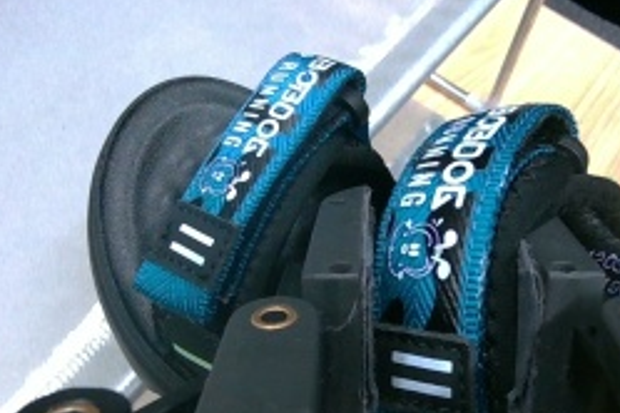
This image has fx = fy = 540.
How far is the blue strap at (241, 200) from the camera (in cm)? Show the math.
Actual span ~ 6.7 cm
Edges: (160, 307), (345, 66)
Span in pixels = sqrt((345 - 160)**2 + (307 - 66)**2) = 304 px
Distance = focal length * actual span / span in pixels = 540 * 6.7 / 304 = 11.9 cm
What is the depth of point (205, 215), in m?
0.11
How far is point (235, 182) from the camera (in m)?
0.11
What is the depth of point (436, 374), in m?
0.09
